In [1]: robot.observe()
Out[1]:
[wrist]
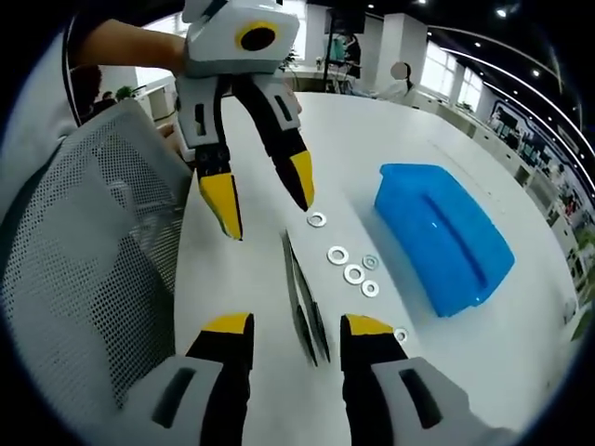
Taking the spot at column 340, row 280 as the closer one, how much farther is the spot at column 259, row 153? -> About 12.8 centimeters.
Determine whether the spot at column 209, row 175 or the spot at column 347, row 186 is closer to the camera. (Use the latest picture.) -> Pretty sure it's the spot at column 209, row 175.
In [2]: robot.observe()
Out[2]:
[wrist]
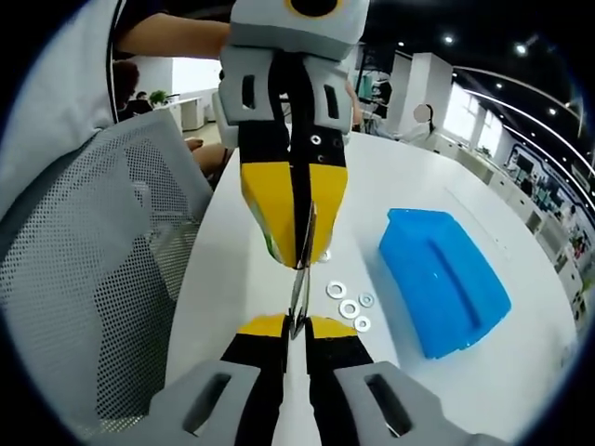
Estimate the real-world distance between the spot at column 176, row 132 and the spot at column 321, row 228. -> It comes to 26.5 centimeters.
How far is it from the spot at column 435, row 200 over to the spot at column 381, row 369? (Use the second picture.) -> I get 44.1 centimeters.
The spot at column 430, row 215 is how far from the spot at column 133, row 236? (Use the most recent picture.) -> About 36.6 centimeters, straight-line.
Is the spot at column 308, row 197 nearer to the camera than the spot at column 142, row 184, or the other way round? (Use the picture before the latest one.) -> Should be the spot at column 308, row 197.
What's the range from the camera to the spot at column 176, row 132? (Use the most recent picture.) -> I'd estimate 21.8 centimeters.
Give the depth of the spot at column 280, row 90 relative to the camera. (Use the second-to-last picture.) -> Looks like 13.6 centimeters.
